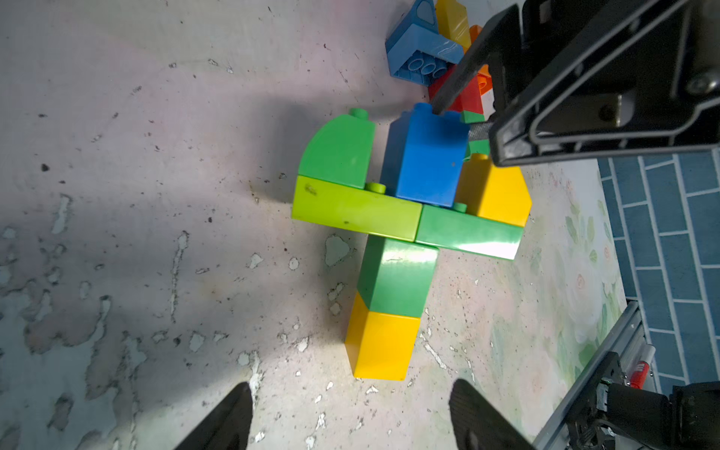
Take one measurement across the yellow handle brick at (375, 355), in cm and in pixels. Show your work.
Physical size: about 3.7 cm
Edge pixels: (370, 378), (386, 314)
Size in the image = sqrt((386 - 370)^2 + (378 - 314)^2) = 66 px
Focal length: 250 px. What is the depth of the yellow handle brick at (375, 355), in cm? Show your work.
Distance = focal length * physical size / size in the image = 250 * 3.7 / 66 = 14.0 cm
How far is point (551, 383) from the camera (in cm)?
31.0
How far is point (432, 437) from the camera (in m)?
0.202
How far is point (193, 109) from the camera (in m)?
0.138
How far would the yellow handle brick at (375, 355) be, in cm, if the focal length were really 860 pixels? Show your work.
Distance = focal length * physical size / size in the image = 860 * 3.7 / 66 = 48.2 cm
